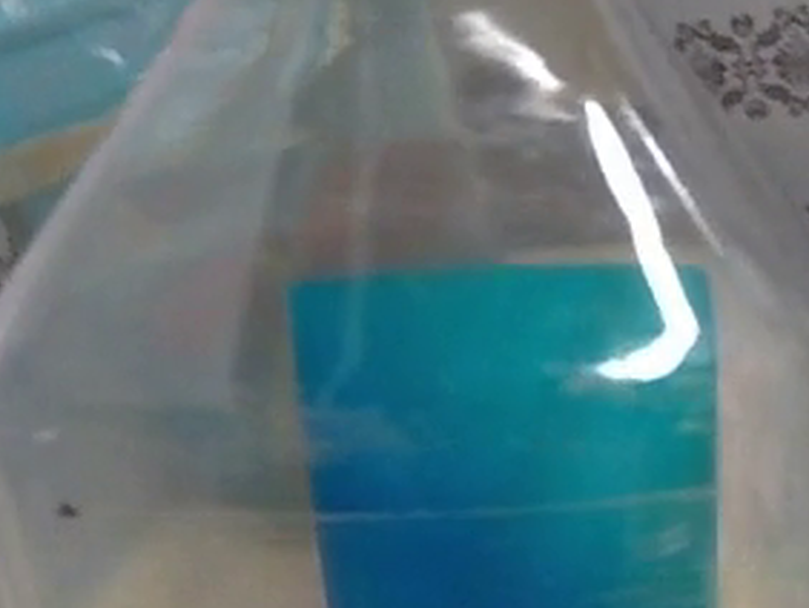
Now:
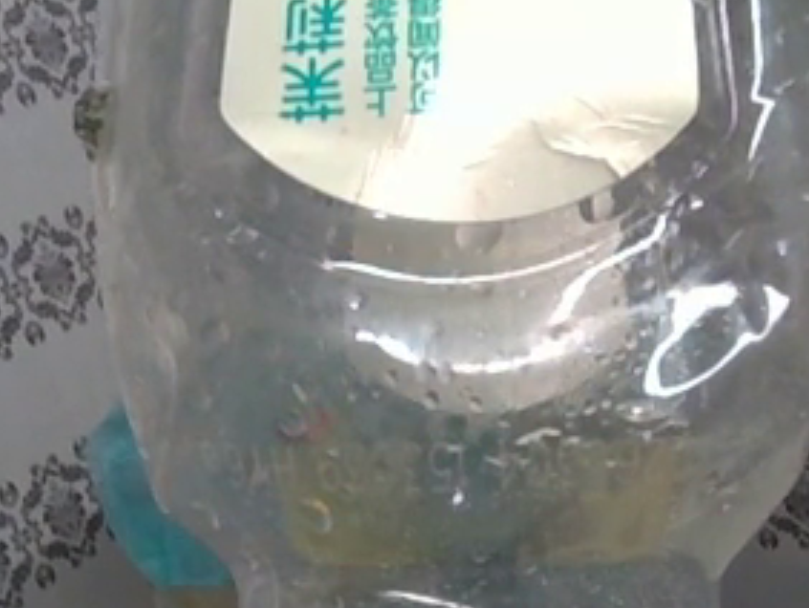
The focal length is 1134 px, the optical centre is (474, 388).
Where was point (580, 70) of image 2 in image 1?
out of view
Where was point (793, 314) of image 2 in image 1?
moved
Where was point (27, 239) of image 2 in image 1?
out of view
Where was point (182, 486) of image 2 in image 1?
moved
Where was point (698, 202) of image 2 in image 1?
out of view
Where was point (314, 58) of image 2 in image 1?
out of view
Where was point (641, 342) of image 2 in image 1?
out of view
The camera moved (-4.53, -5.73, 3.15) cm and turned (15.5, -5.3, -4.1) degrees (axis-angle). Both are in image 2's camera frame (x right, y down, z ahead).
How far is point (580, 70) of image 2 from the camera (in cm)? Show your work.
Same point in image 1: out of view, so can't triangulate
Depth by eye ≈ 8.1 cm
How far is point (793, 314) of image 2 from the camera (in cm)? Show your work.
Same point in image 1: it moved, so can't triangulate
Depth by eye ≈ 8.9 cm
